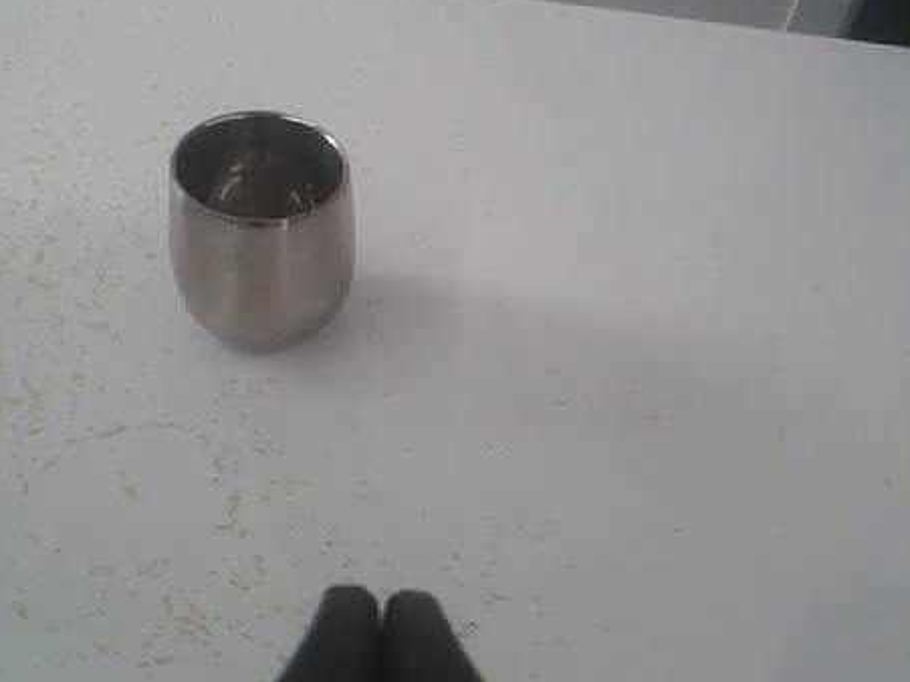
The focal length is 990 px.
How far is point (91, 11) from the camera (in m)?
0.57
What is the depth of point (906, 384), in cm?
42.2
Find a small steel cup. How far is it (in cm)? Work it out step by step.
Pixel: (237, 269)
Endpoints: (262, 111), (262, 350)
Size in pixels = 350 - 111 = 239 px
Actual size ≈ 9.4 cm
Depth = focal length · actual size / size in pixels = 990 · 9.4 / 239 = 38.9 cm
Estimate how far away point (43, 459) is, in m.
0.37
